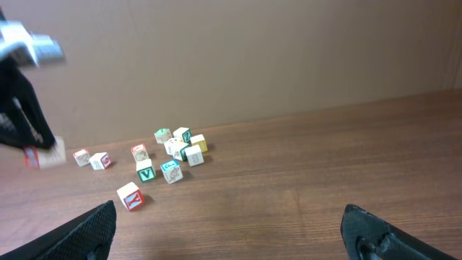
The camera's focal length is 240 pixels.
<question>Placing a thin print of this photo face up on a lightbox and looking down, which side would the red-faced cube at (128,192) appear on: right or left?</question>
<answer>left</answer>
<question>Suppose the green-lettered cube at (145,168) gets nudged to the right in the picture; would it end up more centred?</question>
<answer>yes</answer>
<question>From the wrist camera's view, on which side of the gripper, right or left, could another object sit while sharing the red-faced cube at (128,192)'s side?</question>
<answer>left</answer>
